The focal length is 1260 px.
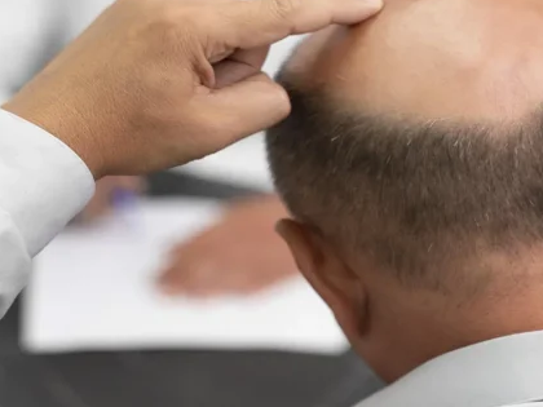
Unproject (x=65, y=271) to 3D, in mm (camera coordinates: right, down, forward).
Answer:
(-186, 62, 1142)

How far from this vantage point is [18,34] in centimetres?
190

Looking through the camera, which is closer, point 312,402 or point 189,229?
point 312,402

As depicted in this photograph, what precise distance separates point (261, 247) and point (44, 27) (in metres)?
0.93

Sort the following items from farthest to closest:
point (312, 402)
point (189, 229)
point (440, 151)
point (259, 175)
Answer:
1. point (259, 175)
2. point (189, 229)
3. point (312, 402)
4. point (440, 151)

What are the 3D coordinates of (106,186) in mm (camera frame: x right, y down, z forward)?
(-165, -17, 1265)

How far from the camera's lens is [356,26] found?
0.65 m

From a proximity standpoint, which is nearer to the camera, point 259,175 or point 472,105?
point 472,105

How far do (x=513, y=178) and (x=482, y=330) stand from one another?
0.25 feet

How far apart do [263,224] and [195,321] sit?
0.18 metres

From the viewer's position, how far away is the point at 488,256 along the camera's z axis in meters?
0.60

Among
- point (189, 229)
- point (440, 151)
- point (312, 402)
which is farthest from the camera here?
point (189, 229)

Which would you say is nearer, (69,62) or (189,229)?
(69,62)

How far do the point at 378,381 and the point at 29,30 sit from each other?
1133mm

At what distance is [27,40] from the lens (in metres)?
1.91

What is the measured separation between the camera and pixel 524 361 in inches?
23.3

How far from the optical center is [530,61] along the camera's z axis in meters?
0.61

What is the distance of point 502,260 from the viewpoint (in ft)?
1.97

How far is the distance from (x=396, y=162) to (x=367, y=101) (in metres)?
0.04

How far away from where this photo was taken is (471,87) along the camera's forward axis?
0.60 metres

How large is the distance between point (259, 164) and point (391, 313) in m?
0.78

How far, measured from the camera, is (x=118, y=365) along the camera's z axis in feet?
3.21

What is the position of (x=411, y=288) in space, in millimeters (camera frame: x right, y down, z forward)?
(70, 42, 623)
